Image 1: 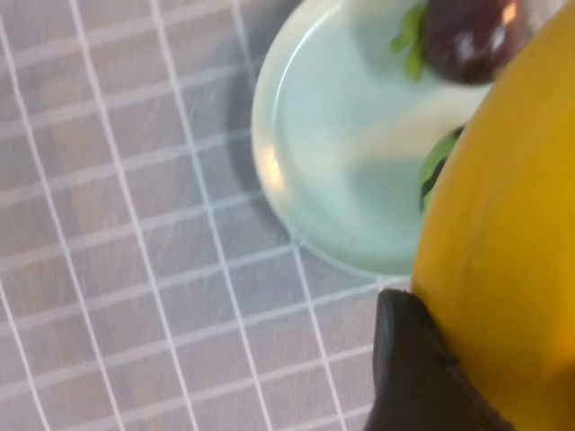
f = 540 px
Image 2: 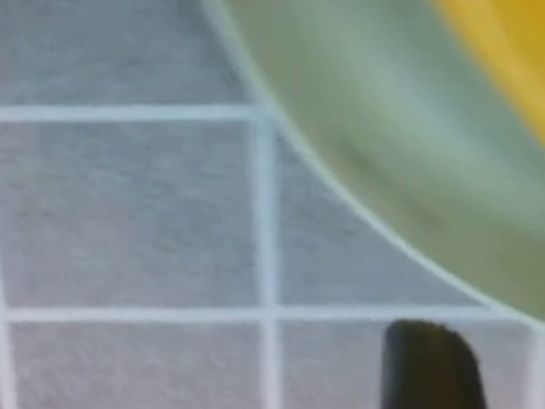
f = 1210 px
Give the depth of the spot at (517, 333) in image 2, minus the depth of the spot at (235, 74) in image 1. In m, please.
-0.134 m

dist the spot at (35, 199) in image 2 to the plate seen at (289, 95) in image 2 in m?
0.053 m

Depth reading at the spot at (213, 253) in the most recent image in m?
0.210 m

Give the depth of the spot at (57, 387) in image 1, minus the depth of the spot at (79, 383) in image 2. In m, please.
0.152 m

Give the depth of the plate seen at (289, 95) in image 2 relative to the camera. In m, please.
0.179 m

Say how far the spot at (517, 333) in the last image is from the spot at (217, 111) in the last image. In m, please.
0.067 m

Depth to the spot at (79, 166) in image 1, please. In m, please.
0.360 m

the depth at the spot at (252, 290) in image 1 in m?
0.364 m

